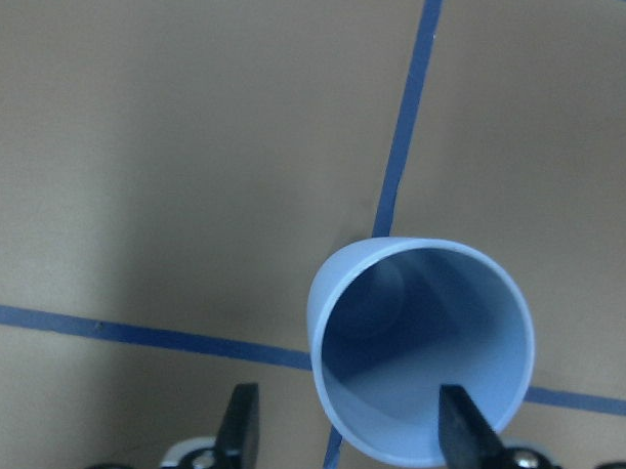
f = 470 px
1. Measure how far the surface at (291, 204) and the surface at (241, 153) are from each other. Report lengths in cm.
~4.0 cm
2. Tell me how far into the scene the surface at (241, 153) sits, measured from the camera. Report lengths in cm.
~26.7 cm
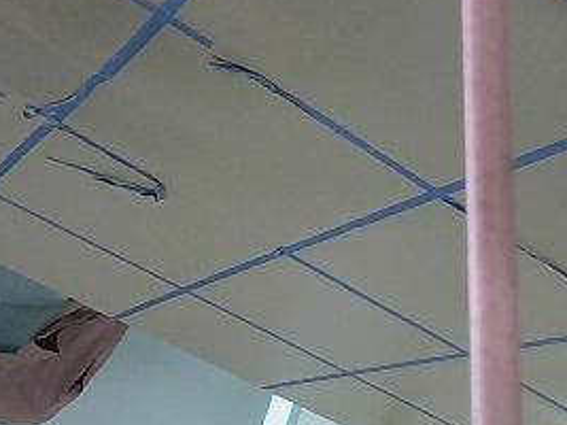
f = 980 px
3. Measure how far the surface at (158, 30) and the surface at (383, 105) are from each other. Report lengths in cm.
~15.6 cm
4. Tell me how far into the scene the surface at (232, 234) sits, measured from the camera. Report lengths in cm.
~95.0 cm
